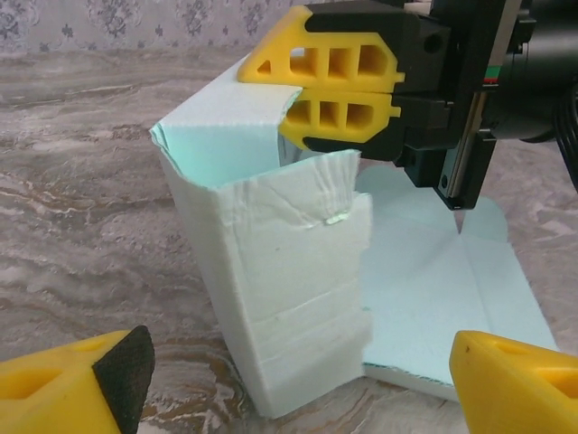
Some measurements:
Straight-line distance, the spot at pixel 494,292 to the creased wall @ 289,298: nineteen centimetres.
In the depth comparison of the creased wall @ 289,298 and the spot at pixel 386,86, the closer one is the creased wall @ 289,298.
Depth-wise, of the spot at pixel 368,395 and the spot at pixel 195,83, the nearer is the spot at pixel 368,395.
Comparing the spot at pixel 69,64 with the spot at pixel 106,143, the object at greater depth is the spot at pixel 69,64.
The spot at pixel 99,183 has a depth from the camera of twenty-three centimetres.
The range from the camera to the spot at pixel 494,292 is twenty-three centimetres.
